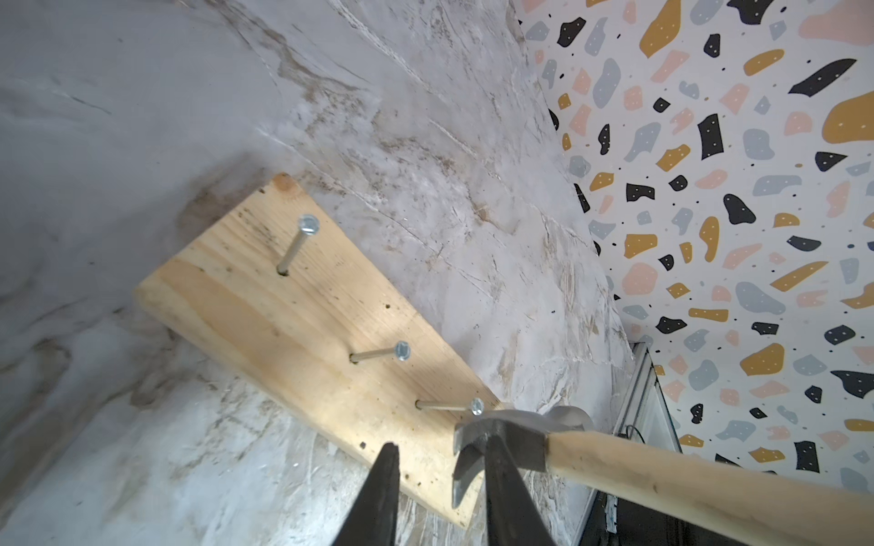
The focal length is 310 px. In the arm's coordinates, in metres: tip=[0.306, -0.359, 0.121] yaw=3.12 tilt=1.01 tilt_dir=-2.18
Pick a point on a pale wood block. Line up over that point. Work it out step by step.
Pale wood block: at (264, 302)
Going straight down, the gripper lands at: (337, 436)
Error right in the image ~ -0.039 m
Error up in the image ~ 0.052 m
Image right, in the arm's axes = (cos(yaw), sin(yaw)) = (cos(3.12), sin(3.12)) = (-1.000, 0.022)
Image up, in the arm's axes = (-sin(yaw), cos(yaw)) = (-0.022, -1.000)
Move = error right * image right + error up * image up = -0.039 * (-1.000, 0.022) + 0.052 * (-0.022, -1.000) = (0.038, -0.053) m
Target = tip + move = (0.306, -0.359) + (0.038, -0.053) = (0.344, -0.412) m
Length of the move = sqrt(0.038**2 + (-0.053)**2) = 0.065 m
Lined up to begin with (within 0.02 m)? 0.065 >= 0.02, so no
